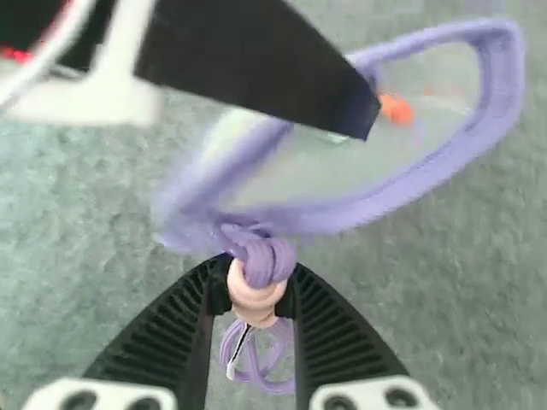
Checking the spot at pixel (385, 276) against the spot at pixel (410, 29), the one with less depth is the spot at pixel (385, 276).
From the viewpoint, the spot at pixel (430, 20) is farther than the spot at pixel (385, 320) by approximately 5.6 cm.
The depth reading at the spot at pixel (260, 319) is 12.4 cm.
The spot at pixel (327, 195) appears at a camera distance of 28.9 cm.
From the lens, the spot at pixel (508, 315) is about 26.0 cm away.
